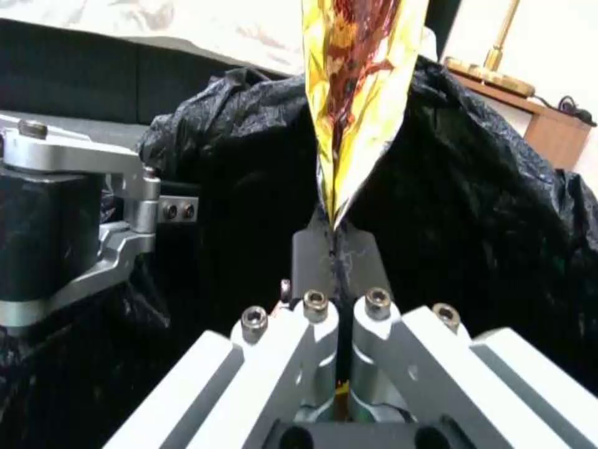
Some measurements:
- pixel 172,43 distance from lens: 63.0 centimeters.
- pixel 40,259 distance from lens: 9.8 centimeters.
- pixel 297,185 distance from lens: 18.6 centimeters.
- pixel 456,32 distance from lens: 109.2 centimeters.
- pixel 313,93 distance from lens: 11.5 centimeters.
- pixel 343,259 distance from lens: 11.2 centimeters.
